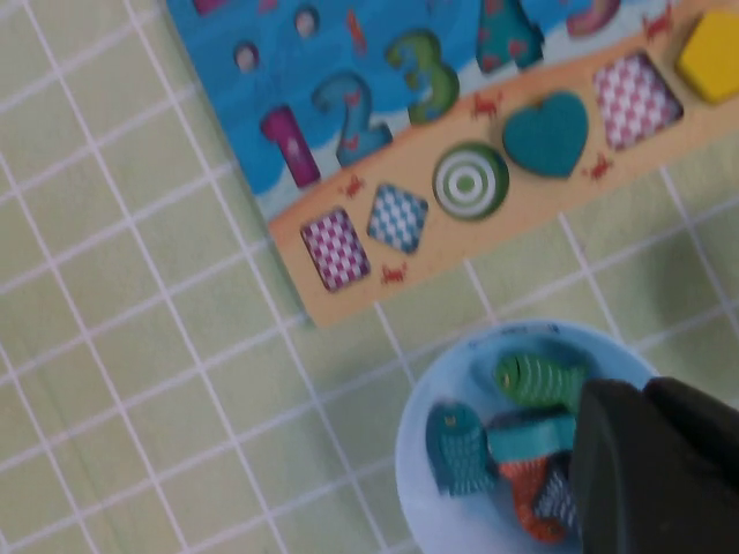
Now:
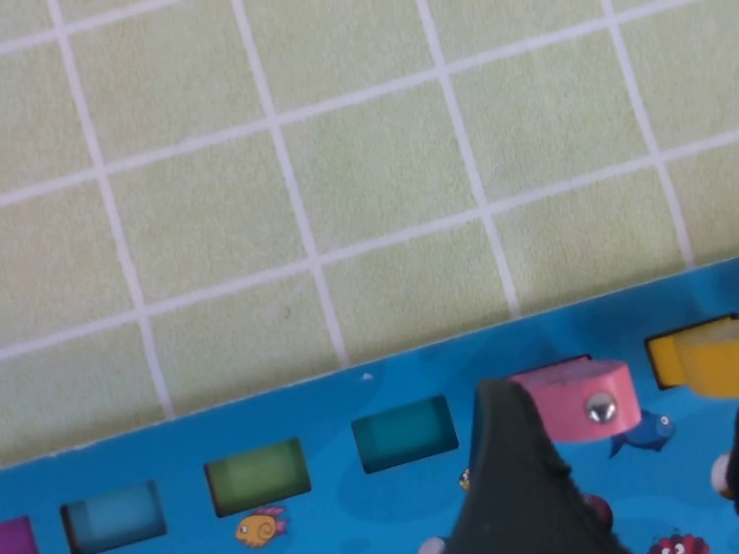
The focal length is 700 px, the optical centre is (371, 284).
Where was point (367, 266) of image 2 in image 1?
out of view
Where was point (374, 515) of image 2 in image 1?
out of view
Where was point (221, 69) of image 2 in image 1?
out of view
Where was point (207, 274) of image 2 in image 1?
out of view
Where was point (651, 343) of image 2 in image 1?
out of view
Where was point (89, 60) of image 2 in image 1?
out of view
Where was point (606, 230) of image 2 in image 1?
out of view
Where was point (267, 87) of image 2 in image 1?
out of view
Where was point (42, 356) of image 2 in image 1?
out of view
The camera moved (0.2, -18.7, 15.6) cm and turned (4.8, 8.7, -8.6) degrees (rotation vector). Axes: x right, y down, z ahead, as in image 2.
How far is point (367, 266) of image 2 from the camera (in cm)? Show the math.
Same point in image 1: out of view, so can't triangulate
Depth by eye ≈ 19.7 cm
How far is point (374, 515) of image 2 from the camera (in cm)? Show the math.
Same point in image 1: out of view, so can't triangulate
Depth by eye ≈ 17.7 cm
